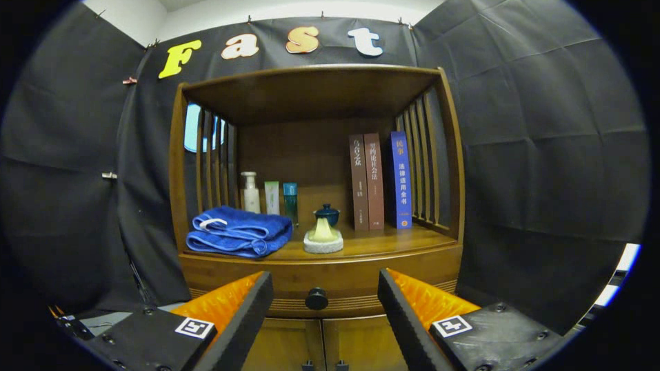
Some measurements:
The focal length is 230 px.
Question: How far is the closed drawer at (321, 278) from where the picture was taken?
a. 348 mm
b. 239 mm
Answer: a

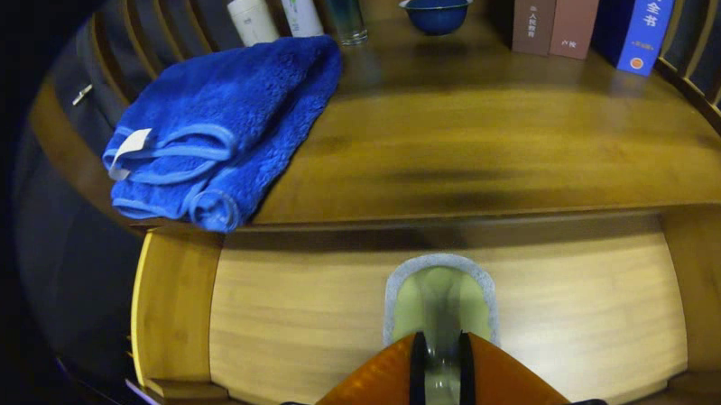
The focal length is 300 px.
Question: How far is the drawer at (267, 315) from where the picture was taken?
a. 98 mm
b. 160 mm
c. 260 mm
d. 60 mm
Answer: c

